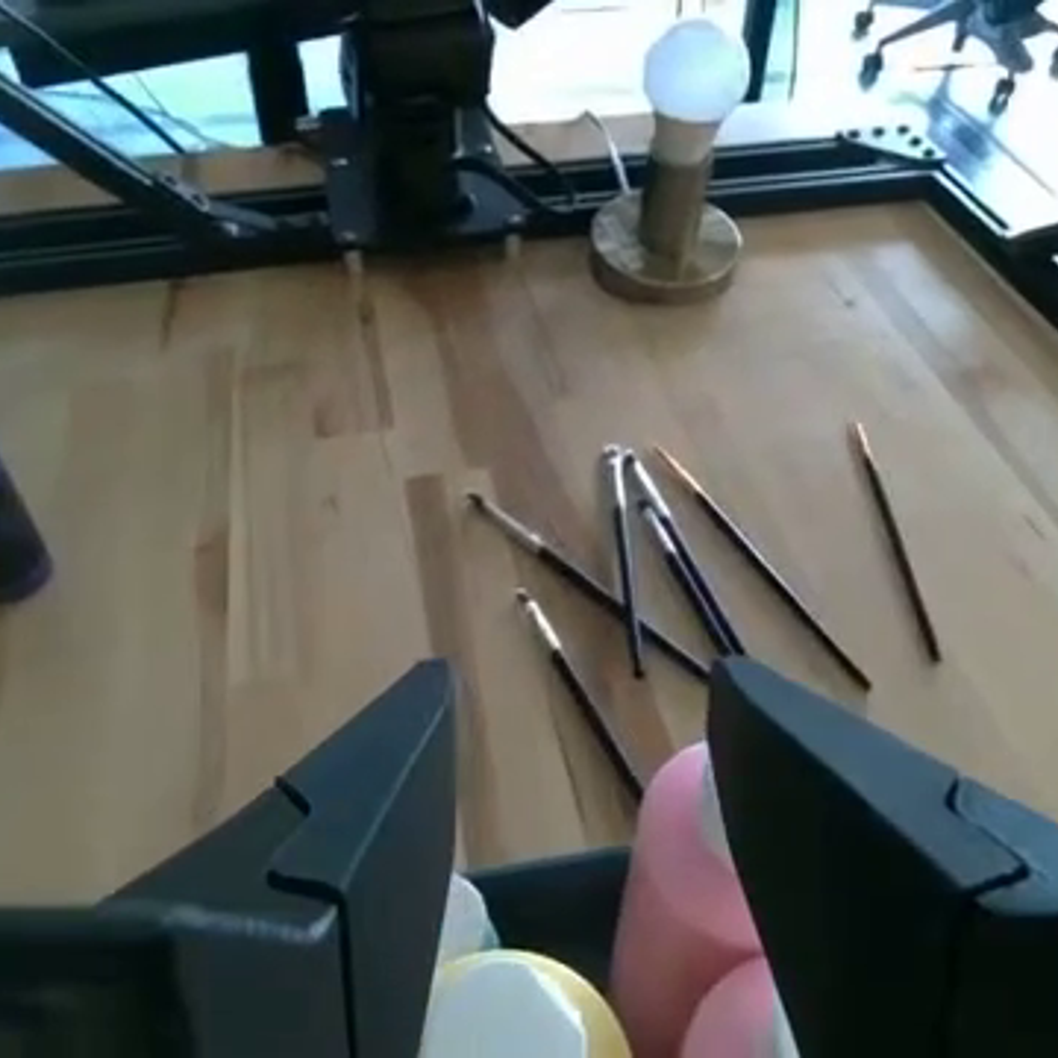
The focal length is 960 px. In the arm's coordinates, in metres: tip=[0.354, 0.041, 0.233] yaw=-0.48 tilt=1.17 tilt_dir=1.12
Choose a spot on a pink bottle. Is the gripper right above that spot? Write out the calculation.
Pink bottle: at (683, 930)
Where the gripper would land: (595, 998)
Offset right in the image ≈ 0.019 m
Offset up in the image ≈ 0.019 m
Image right, in the arm's axes = (cos(yaw), sin(yaw)) = (cos(-0.48), sin(-0.48)) = (0.887, -0.462)
Image up, in the arm's axes = (-sin(yaw), cos(yaw)) = (0.462, 0.887)
Move = offset right · image right + offset up · image up = 0.019 · (0.887, -0.462) + 0.019 · (0.462, 0.887) = (0.026, 0.008) m
New position = tip + move = (0.354, 0.041) + (0.026, 0.008) = (0.380, 0.049) m
Distance to move = √(0.026² + 0.008²) = 0.027 m
Lined up (within 0.02 m)? 0.027 ≥ 0.02, so no
